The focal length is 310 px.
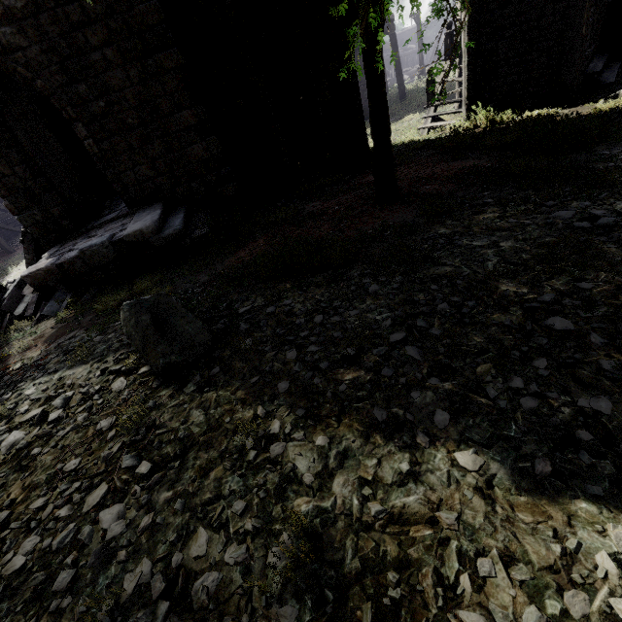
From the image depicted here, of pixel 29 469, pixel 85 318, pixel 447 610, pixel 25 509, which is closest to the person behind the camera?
pixel 447 610

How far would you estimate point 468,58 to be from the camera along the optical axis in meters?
10.1

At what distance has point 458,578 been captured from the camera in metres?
1.68

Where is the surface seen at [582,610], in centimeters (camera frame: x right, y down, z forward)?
(129, 142, 147)

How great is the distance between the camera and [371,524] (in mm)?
1993

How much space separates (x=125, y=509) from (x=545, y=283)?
4643mm

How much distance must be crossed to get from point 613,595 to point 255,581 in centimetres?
181

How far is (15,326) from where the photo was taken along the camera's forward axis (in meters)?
7.53

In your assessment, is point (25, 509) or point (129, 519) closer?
point (129, 519)

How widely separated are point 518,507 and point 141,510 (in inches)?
107

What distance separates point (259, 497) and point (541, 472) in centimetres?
191

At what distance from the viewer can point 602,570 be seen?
1.57 m

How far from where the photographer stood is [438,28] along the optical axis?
176 feet

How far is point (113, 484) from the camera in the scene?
277 centimetres

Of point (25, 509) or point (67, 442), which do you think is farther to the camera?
point (67, 442)

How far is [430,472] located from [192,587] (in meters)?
1.70

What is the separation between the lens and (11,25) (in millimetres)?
6848

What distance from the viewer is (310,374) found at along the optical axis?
3.21 m

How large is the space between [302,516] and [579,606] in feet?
4.69

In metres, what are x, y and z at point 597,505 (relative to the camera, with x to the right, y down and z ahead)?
(1.64, 1.12, 1.79)

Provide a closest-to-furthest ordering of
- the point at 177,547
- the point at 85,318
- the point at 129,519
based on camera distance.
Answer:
the point at 177,547 → the point at 129,519 → the point at 85,318

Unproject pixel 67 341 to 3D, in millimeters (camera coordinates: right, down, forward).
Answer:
(-4501, 566, 5750)
